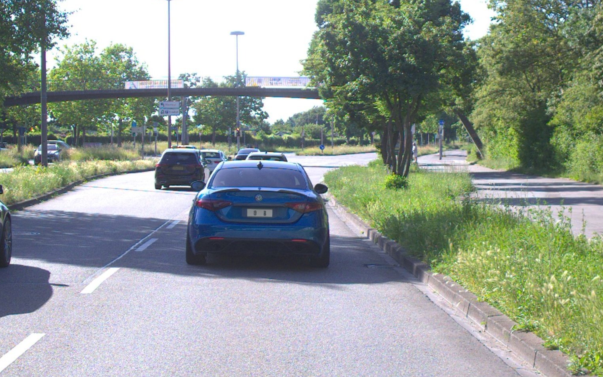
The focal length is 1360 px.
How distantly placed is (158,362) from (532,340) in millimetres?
2870

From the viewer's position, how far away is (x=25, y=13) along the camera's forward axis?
2948 cm

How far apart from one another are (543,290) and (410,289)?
4459mm

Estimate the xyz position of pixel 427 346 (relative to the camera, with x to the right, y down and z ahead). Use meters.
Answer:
(1.01, 1.25, 10.90)

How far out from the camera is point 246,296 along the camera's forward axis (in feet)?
47.3

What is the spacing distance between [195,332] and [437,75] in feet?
90.3

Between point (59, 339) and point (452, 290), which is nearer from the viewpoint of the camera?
point (59, 339)

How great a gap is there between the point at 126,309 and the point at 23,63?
2129cm

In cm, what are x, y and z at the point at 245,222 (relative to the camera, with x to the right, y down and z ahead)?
(-69, 41, 1673)

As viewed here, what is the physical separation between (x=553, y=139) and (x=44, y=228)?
45.4m

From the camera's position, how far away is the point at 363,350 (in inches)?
416

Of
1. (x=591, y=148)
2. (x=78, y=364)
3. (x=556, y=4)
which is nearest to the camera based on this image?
(x=78, y=364)

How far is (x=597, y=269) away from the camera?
13.1m

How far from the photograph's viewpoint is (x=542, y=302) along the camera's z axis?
10663 millimetres

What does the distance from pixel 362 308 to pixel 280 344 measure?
2711mm

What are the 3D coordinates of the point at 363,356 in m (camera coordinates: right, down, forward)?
(0.48, 1.27, 10.46)

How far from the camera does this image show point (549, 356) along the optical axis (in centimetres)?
971

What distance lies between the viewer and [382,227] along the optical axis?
25219 millimetres

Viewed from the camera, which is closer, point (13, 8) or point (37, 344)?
point (37, 344)

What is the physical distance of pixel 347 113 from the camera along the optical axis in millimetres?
72090

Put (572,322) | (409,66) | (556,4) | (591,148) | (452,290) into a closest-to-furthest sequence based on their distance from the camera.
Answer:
1. (572,322)
2. (452,290)
3. (409,66)
4. (591,148)
5. (556,4)

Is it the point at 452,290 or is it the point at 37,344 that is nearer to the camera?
the point at 37,344

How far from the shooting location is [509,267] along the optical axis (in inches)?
520
